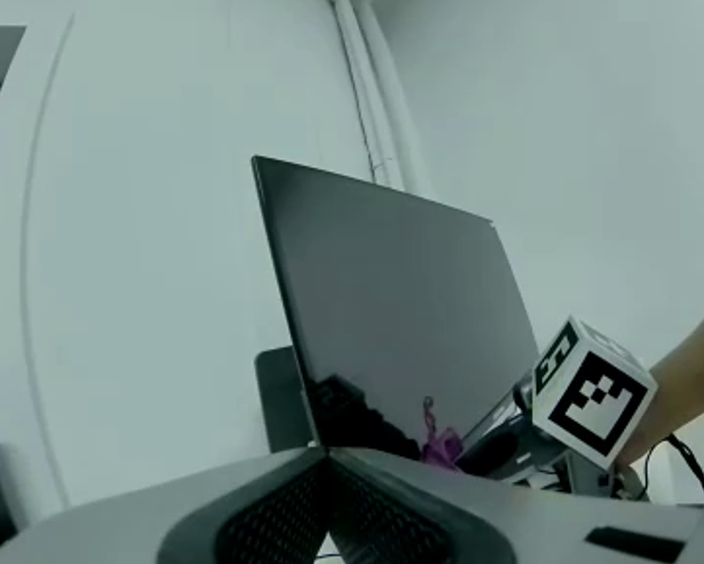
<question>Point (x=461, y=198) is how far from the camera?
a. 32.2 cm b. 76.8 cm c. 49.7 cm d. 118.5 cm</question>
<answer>d.</answer>
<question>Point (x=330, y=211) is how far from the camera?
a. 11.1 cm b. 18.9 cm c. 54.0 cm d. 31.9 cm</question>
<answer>d.</answer>
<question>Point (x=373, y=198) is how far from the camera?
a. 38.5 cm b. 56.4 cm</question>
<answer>a.</answer>
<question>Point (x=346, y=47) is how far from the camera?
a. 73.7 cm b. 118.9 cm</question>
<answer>b.</answer>
